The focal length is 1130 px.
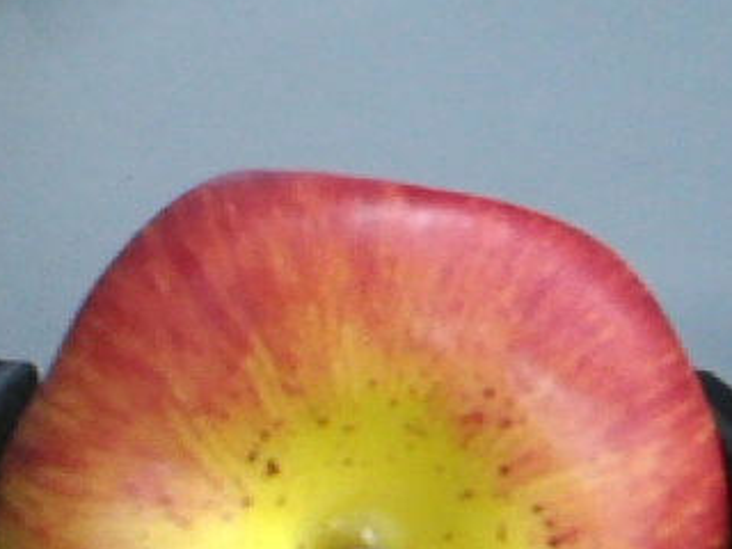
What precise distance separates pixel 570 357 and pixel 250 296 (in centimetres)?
2.9

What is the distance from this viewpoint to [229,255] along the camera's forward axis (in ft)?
0.341

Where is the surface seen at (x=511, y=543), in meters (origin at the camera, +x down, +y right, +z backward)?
(0.023, 0.012, -0.100)

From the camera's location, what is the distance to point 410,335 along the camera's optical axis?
4.01 inches

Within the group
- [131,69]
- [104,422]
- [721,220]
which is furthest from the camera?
[131,69]

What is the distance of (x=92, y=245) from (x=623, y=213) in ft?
2.063

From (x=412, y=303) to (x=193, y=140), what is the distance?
132.3 cm

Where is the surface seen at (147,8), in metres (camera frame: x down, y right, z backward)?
(-0.364, -0.299, -1.511)

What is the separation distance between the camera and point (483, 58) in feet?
4.837

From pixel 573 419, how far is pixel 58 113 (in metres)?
1.392

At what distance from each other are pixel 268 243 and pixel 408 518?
0.090ft

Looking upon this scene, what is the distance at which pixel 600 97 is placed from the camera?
56.84 inches

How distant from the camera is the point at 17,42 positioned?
147.6 cm

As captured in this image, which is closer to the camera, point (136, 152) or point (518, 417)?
point (518, 417)

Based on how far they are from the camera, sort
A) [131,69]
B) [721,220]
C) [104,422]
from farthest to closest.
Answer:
[131,69] > [721,220] > [104,422]

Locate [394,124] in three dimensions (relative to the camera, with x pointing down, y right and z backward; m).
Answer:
(-0.189, 0.036, -1.414)

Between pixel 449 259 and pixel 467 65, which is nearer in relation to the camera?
pixel 449 259

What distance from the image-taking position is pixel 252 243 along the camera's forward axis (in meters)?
0.104

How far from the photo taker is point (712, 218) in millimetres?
1350

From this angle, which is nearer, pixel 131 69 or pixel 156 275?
pixel 156 275

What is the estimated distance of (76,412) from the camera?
0.103 meters

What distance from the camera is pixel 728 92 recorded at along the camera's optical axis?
144.9 cm

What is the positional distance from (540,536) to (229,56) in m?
1.419
